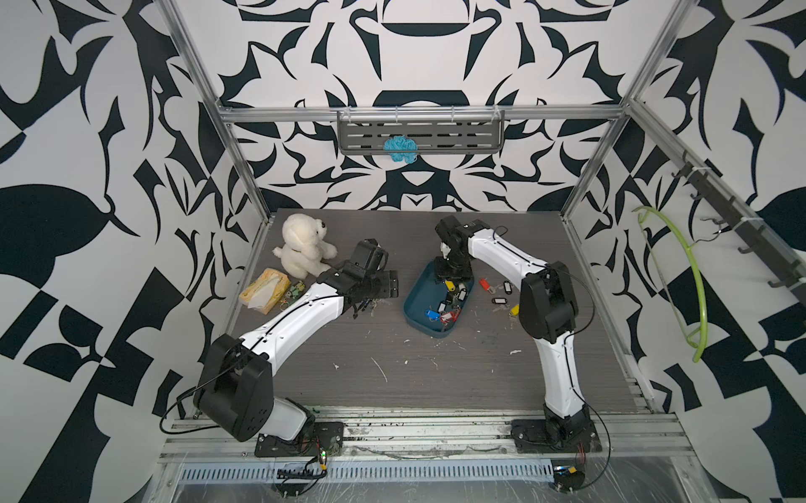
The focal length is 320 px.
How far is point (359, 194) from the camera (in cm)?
119.5
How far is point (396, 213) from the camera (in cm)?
125.5
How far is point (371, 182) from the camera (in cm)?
115.6
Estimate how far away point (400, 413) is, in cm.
81.2
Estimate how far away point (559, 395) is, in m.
0.632
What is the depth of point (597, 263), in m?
1.100
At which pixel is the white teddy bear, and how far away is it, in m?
(304, 251), 0.923 m
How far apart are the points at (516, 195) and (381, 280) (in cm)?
71.2
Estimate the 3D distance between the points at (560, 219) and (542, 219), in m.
0.073
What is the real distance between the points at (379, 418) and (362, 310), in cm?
29.9
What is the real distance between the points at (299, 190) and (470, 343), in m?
0.798
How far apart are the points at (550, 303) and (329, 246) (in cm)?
71.3
